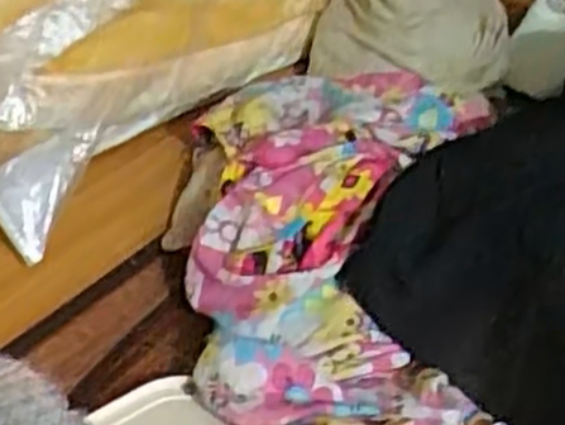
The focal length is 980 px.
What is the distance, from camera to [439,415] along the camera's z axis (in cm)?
57.1

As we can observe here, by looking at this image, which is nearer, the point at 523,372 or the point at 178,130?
the point at 523,372

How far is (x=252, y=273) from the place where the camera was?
63.6 cm

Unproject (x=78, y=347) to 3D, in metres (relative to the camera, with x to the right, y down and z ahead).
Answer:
(-0.134, 0.088, 0.634)

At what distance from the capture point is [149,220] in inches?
27.54

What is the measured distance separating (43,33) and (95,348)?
0.208 m

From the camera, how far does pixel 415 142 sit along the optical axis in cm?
66.0

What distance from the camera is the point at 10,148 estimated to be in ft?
2.234

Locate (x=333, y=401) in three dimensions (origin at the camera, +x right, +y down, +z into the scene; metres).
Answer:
(0.031, 0.114, 0.587)

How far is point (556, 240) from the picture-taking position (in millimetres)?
609

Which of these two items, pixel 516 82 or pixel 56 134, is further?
pixel 516 82

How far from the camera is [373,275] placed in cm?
62.5

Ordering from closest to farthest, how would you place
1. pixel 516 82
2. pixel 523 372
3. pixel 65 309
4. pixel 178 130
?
1. pixel 523 372
2. pixel 65 309
3. pixel 178 130
4. pixel 516 82

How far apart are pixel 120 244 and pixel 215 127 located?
0.107 meters

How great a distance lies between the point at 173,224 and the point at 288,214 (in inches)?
3.94

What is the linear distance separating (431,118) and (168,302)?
22.2cm

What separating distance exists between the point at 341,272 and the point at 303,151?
3.33 inches

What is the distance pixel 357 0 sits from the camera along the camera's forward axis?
78.0 cm

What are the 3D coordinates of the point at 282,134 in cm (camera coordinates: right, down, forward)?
(0.0, -5.1, 65.8)

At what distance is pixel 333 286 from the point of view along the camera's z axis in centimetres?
62.9

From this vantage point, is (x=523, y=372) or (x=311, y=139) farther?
(x=311, y=139)

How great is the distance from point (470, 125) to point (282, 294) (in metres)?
0.186

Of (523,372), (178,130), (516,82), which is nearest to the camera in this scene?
(523,372)
